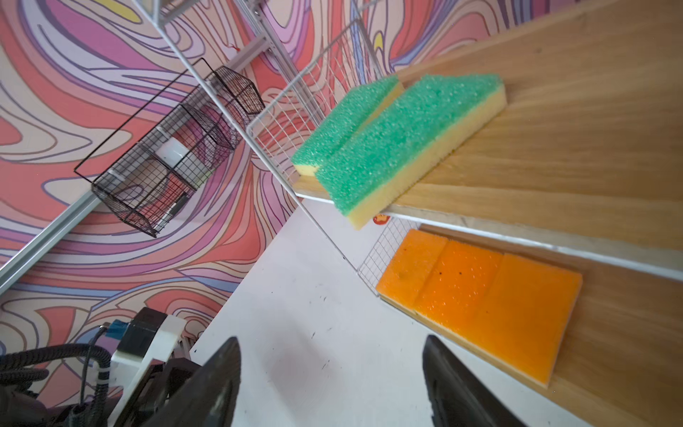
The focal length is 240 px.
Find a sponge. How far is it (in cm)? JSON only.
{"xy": [442, 109], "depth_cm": 14.7}
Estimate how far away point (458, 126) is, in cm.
14.0
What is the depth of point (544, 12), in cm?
33.8
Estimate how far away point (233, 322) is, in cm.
58.4
